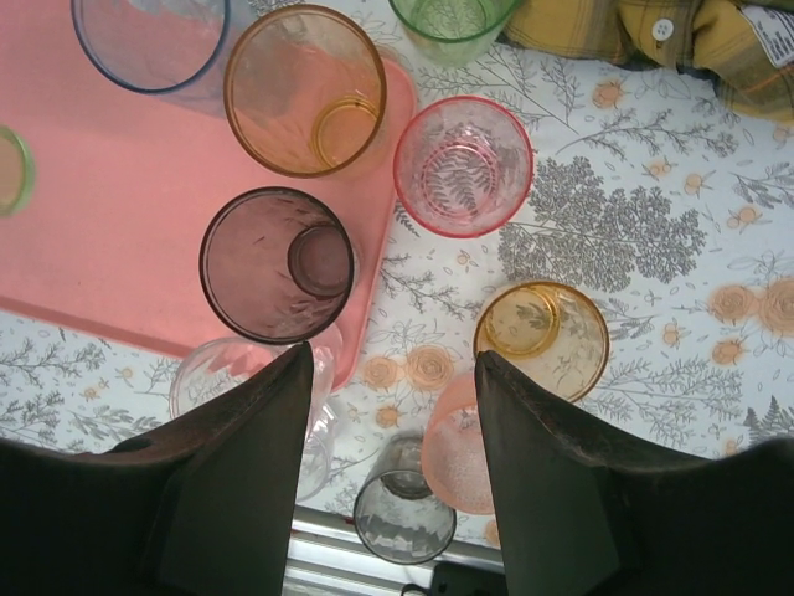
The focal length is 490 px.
**Question:** Counting pixel columns from the left edge, does the yellow plaid cloth near x=712, y=40 come after the middle column?
[A] yes
[B] no
**Answer:** A

**Question:** If the yellow plaid cloth near x=712, y=40 were slid sideways to the farther side edge of the photo, which edge would it reach, left or right?
[A] left
[B] right
**Answer:** A

**Question:** If x were measured leftward from the right edge, which of the salmon-pink tray near x=139, y=170 and the image centre would have the higher x, the object or the centre?
[A] the centre
[B] the object
**Answer:** B

